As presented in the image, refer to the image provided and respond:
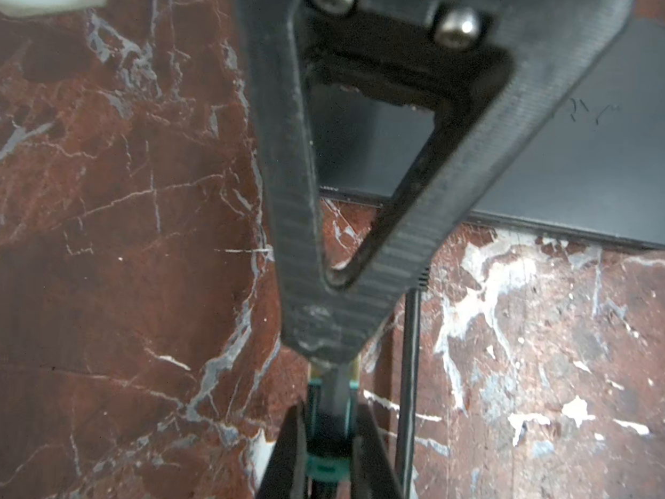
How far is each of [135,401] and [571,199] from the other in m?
0.188

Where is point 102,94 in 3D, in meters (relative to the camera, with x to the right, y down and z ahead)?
(-0.114, -0.073, 0.173)

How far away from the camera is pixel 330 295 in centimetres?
7.2

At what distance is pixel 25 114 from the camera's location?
170 mm

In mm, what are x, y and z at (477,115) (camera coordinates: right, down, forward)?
(25, -22, 61)

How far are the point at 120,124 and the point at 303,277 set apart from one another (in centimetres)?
15.2

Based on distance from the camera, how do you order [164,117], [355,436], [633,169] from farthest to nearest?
[164,117], [633,169], [355,436]

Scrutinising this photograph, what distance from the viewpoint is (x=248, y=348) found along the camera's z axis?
151 millimetres

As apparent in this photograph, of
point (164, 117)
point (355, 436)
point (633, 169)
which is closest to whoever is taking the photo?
point (355, 436)

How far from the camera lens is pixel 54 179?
0.164m

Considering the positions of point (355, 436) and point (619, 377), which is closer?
point (355, 436)

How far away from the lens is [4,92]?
0.172 metres

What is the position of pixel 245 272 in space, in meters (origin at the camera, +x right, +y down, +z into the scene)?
(-0.038, 0.009, 0.157)

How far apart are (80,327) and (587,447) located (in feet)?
0.685

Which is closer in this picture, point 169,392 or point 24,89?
point 169,392

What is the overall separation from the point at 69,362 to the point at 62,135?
0.098 meters

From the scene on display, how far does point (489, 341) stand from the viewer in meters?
0.154

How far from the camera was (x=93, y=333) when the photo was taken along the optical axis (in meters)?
0.151

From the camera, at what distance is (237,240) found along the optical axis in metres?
0.160

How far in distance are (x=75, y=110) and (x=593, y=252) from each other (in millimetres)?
252

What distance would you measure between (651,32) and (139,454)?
0.901 feet

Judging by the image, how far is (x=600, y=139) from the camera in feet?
0.480

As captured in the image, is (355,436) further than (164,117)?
No
